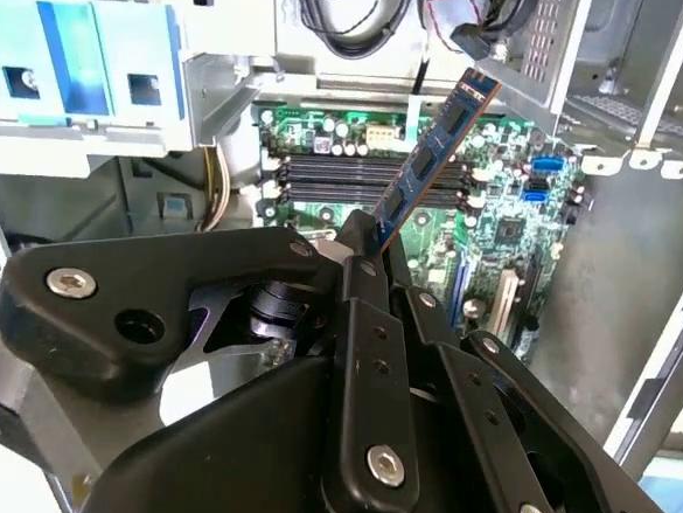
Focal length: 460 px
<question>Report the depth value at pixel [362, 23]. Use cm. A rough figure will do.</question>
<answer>I'd estimate 30 cm.</answer>
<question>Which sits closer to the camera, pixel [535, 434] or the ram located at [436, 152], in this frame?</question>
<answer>It's pixel [535, 434].</answer>
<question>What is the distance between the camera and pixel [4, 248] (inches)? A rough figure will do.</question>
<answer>8 in from the camera.</answer>
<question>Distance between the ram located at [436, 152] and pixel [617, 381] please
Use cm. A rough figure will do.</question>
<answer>26 cm</answer>
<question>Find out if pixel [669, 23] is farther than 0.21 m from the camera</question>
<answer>Yep</answer>
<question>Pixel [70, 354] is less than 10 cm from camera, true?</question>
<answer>Yep</answer>
